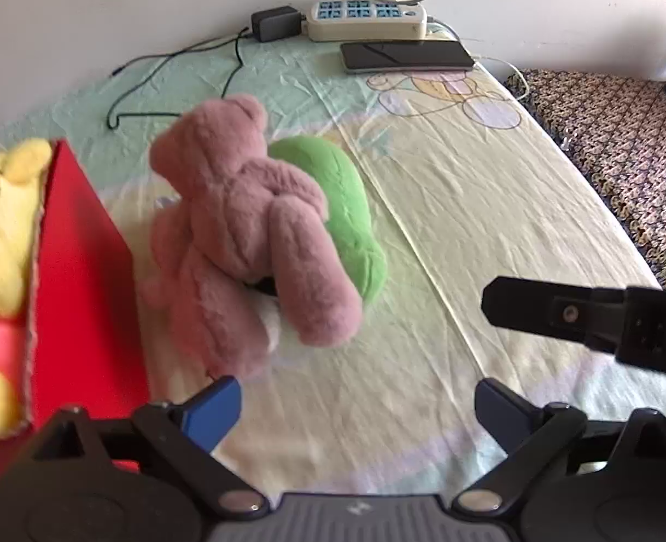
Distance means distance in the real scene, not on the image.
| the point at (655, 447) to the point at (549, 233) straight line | 275 mm. |
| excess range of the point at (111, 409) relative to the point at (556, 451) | 117 mm. |
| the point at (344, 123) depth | 394 mm. |
